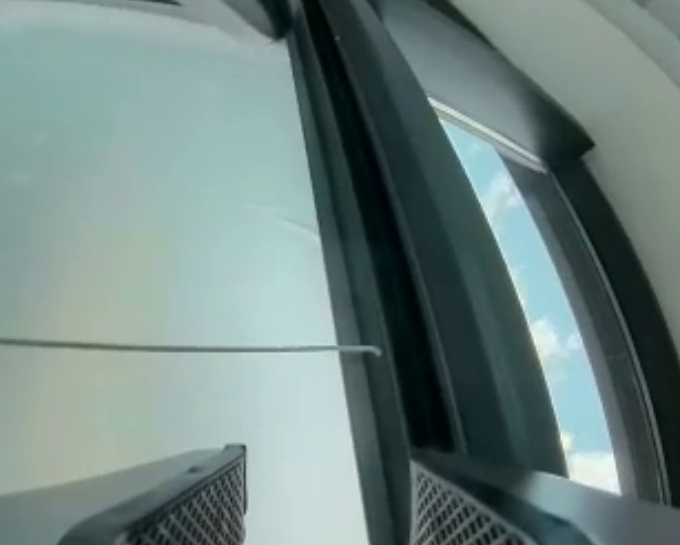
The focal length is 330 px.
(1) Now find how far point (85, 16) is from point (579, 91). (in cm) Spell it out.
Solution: One hundred one centimetres
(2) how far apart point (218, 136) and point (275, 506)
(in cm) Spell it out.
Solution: Twenty-six centimetres
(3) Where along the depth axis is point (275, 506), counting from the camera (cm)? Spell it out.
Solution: Fifteen centimetres
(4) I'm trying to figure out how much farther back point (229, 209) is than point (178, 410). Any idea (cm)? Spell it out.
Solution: Seven centimetres
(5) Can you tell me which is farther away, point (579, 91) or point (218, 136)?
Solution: Point (579, 91)
